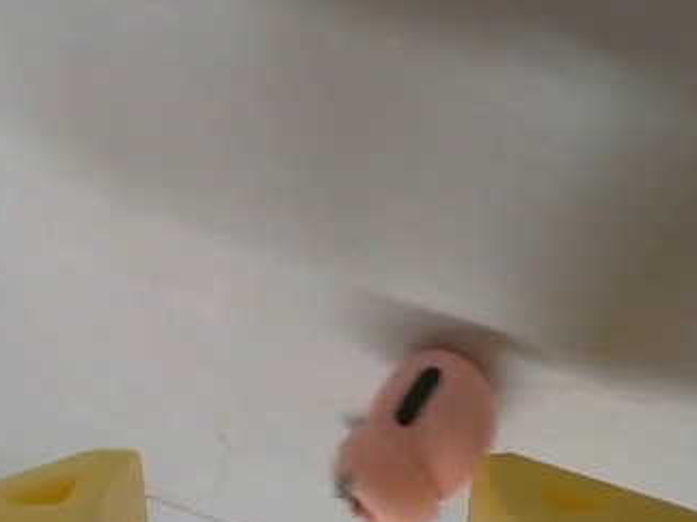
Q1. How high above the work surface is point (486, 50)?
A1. 0 mm

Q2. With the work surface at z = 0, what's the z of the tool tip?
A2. 22 mm

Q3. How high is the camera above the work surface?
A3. 66 mm

